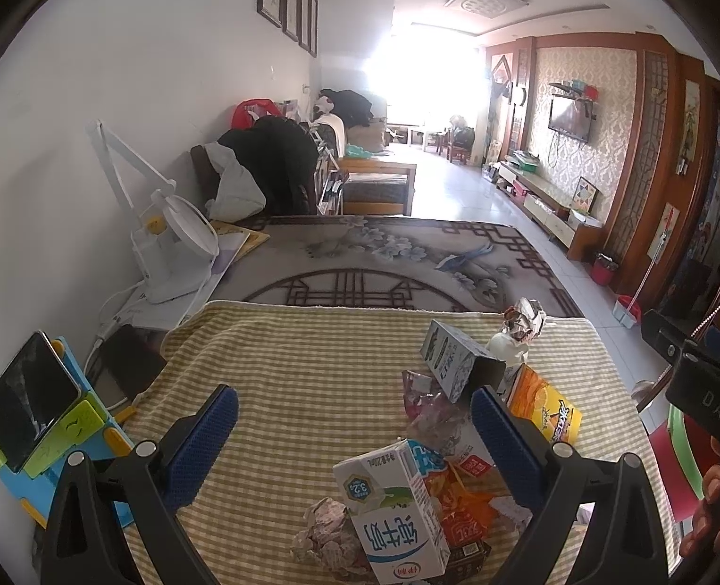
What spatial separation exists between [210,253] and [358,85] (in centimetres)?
344.0

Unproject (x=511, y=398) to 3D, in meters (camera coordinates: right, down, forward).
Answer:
(0.134, 0.091, 0.218)

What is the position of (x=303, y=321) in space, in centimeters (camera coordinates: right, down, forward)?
(-8.3, 4.1, 41.9)

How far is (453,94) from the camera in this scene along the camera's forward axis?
4.00m

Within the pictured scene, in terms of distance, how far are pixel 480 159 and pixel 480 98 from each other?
1.11 metres

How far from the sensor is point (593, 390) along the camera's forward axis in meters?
0.31

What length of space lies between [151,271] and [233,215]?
0.28 metres

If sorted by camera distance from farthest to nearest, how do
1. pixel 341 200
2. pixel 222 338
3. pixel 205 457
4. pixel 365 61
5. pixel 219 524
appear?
pixel 365 61 > pixel 341 200 > pixel 222 338 > pixel 219 524 > pixel 205 457

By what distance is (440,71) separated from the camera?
3747 millimetres

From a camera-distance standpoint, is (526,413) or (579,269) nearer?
(526,413)

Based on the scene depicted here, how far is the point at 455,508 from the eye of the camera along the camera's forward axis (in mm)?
182

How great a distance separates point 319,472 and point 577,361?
0.41 meters

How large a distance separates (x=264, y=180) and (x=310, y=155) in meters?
0.18

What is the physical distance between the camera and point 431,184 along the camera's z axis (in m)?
3.32

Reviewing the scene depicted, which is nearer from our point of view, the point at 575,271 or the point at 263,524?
the point at 263,524

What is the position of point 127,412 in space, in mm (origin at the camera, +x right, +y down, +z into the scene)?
(-305, 152, 265)

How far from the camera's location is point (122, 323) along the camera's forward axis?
390 millimetres

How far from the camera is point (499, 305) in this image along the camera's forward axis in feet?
1.51

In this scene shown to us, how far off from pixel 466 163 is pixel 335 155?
346.0cm

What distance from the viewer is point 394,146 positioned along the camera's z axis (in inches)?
187.05

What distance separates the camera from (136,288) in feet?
1.53

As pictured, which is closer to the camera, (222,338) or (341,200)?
(222,338)

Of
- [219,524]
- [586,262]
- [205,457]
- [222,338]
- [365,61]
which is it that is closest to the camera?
[205,457]
